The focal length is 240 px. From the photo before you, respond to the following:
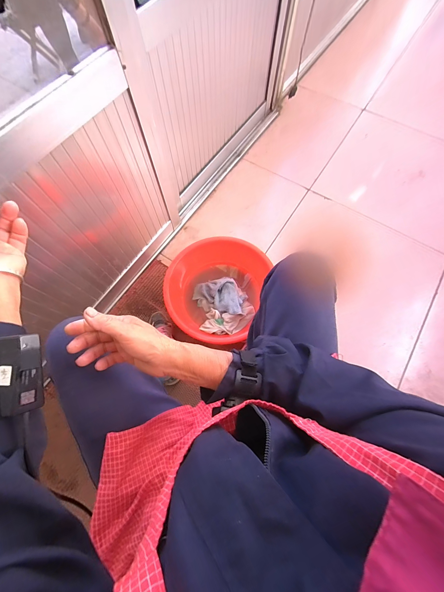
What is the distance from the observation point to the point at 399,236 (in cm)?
91.1

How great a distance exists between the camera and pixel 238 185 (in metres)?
1.049

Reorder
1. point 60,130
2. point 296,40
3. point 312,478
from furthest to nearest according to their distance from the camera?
point 296,40, point 60,130, point 312,478

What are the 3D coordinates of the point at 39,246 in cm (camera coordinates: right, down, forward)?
(-40.0, -10.8, 53.4)

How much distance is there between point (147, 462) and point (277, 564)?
258mm

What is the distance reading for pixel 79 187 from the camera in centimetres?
54.1

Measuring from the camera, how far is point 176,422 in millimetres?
405

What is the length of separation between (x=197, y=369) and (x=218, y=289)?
21.55 inches

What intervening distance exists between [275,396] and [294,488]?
114mm

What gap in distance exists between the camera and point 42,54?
153.3 cm

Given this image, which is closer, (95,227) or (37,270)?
(37,270)

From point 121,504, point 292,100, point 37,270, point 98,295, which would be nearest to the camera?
point 121,504

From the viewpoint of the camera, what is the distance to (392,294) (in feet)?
2.849

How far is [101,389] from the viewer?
14.32 inches

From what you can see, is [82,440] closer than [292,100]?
Yes

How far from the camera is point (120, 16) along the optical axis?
1.396ft

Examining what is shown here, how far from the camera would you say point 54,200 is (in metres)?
0.509

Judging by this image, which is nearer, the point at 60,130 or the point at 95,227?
the point at 60,130

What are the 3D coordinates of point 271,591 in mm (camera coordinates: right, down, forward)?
(29, 172, 142)

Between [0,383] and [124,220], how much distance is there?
0.594 metres

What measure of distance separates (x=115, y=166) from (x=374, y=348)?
95.9 centimetres

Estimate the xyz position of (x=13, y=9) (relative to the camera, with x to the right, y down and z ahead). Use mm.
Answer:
(-1148, -1581, 1347)

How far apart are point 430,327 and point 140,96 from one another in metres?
1.135
